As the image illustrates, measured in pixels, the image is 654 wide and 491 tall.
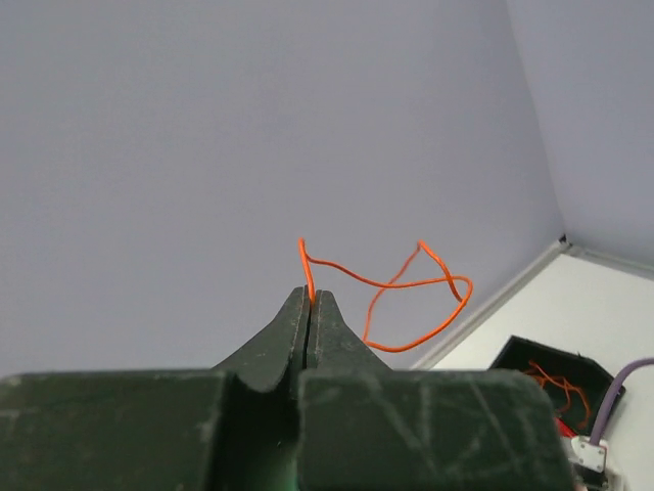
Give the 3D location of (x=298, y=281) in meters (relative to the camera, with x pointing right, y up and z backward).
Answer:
(-0.056, -0.055, -0.721)

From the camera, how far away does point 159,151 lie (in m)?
0.553

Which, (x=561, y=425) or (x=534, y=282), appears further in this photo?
(x=534, y=282)

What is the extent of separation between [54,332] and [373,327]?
0.555 metres

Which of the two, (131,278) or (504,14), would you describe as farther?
(504,14)

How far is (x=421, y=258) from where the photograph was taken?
2.721ft

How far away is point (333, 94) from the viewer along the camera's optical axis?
641 mm

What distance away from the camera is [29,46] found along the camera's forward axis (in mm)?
457

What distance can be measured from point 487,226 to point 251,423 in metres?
0.918

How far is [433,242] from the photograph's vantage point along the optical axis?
834 mm

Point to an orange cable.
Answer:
(393, 285)

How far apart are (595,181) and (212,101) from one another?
767mm

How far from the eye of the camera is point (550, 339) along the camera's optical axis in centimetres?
79.0

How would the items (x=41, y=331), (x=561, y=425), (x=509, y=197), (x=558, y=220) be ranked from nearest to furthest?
1. (x=41, y=331)
2. (x=561, y=425)
3. (x=509, y=197)
4. (x=558, y=220)

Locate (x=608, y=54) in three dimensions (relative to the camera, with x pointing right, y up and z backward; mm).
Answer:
(463, 326, -657)

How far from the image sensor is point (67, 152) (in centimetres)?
50.5

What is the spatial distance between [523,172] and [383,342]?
48.7 cm

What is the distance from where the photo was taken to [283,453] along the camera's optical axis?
64mm
